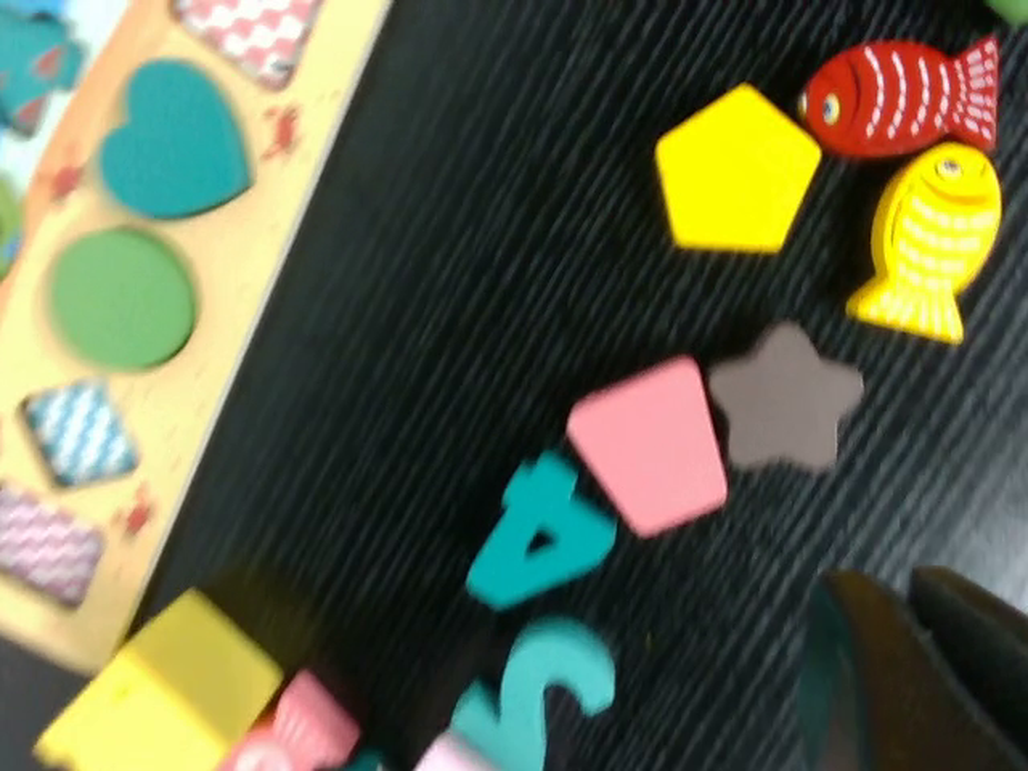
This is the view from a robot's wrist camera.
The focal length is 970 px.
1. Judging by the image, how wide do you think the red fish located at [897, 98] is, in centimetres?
2.3 centimetres
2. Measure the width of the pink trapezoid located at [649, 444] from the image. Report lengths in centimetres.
3.0 centimetres
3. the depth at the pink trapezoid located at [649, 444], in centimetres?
22.5 centimetres
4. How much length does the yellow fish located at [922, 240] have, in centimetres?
4.0 centimetres
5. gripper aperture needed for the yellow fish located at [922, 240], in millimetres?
24 millimetres
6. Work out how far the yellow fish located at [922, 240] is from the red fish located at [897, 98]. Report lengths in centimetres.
3.0 centimetres
